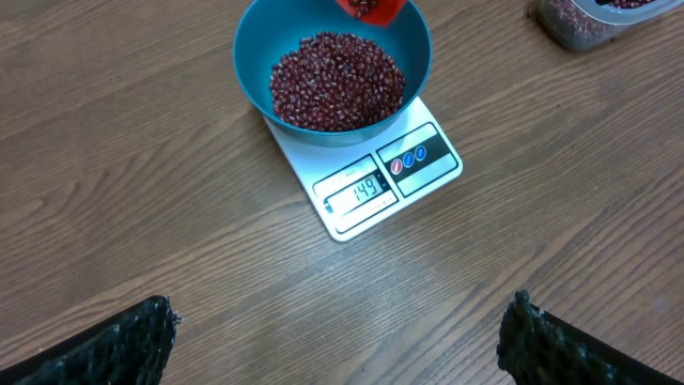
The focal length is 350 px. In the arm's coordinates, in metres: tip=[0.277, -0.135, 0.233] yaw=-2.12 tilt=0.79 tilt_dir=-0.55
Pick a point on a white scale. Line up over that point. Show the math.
White scale: at (367, 178)
Where the gripper would land: (340, 314)
Gap right in the picture ~ 0.025 m
Gap up in the picture ~ 0.128 m
Picture right, in the arm's axes = (cos(yaw), sin(yaw)) = (cos(-2.12), sin(-2.12)) = (-0.522, -0.853)
Picture up, in the arm's axes = (-sin(yaw), cos(yaw)) = (0.853, -0.522)
Move = gap right * picture right + gap up * picture up = 0.025 * (-0.522, -0.853) + 0.128 * (0.853, -0.522) = (0.096, -0.088) m
New position = tip + move = (0.277, -0.135) + (0.096, -0.088) = (0.373, -0.223) m
Distance to move = sqrt(0.096**2 + (-0.088)**2) = 0.130 m
Lined up before the move (within 0.02 m)? 0.130 >= 0.02, so no
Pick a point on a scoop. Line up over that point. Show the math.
Scoop: at (383, 20)
Where the gripper would land: (340, 314)
Gap right in the picture ~ 0.026 m
Gap up in the picture ~ 0.191 m
Picture right, in the arm's axes = (cos(yaw), sin(yaw)) = (cos(-2.12), sin(-2.12)) = (-0.522, -0.853)
Picture up, in the arm's axes = (-sin(yaw), cos(yaw)) = (0.853, -0.522)
Move = gap right * picture right + gap up * picture up = 0.026 * (-0.522, -0.853) + 0.191 * (0.853, -0.522) = (0.149, -0.122) m
New position = tip + move = (0.277, -0.135) + (0.149, -0.122) = (0.426, -0.257) m
Distance to move = sqrt(0.149**2 + (-0.122)**2) = 0.193 m
Lined up before the move (within 0.02 m)? 0.193 >= 0.02, so no
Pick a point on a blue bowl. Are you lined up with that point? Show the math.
Blue bowl: at (279, 21)
Where the gripper would land: (340, 314)
Gap right in the picture ~ -0.062 m
Gap up in the picture ~ 0.267 m
Picture right, in the arm's axes = (cos(yaw), sin(yaw)) = (cos(-2.12), sin(-2.12)) = (-0.522, -0.853)
Picture up, in the arm's axes = (-sin(yaw), cos(yaw)) = (0.853, -0.522)
Move = gap right * picture right + gap up * picture up = -0.062 * (-0.522, -0.853) + 0.267 * (0.853, -0.522) = (0.260, -0.086) m
New position = tip + move = (0.277, -0.135) + (0.260, -0.086) = (0.537, -0.221) m
Distance to move = sqrt(0.260**2 + (-0.086)**2) = 0.274 m
Lined up (within 0.02 m)? 0.274 >= 0.02, so no
